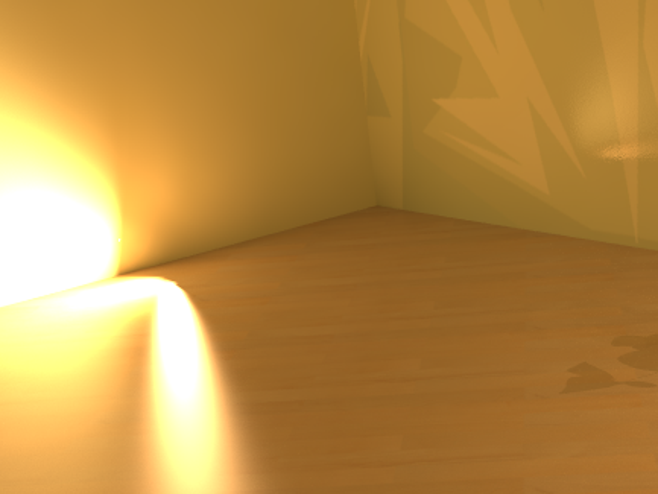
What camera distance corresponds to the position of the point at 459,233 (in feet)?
11.9

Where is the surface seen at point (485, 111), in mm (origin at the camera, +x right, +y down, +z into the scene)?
(421, -363, 3596)

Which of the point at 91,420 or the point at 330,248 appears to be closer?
the point at 91,420

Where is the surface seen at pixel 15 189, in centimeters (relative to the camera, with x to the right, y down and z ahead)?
(-78, -15, 339)

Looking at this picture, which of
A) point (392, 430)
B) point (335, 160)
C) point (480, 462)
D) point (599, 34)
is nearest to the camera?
point (480, 462)

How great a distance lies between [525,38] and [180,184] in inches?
39.7

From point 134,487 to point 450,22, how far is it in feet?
6.09

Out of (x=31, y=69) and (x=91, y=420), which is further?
(x=31, y=69)

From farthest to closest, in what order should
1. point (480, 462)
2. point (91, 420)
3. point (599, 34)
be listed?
point (599, 34)
point (91, 420)
point (480, 462)

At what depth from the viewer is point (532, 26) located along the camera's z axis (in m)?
3.38

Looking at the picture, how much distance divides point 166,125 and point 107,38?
0.95 ft

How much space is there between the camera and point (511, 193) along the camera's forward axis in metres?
3.59

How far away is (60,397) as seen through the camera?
2.67 metres

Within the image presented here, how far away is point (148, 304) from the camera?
327 cm

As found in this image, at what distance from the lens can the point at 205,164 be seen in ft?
12.2

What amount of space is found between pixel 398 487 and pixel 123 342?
1.08 metres

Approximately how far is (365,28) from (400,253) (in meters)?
0.80

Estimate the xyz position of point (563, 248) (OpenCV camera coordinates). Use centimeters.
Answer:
(58, 0, 334)

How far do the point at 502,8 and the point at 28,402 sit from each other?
1.59m

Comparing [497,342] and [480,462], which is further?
[497,342]

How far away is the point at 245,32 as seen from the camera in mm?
3732

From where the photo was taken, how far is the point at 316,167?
394cm

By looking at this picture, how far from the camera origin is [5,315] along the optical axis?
131 inches
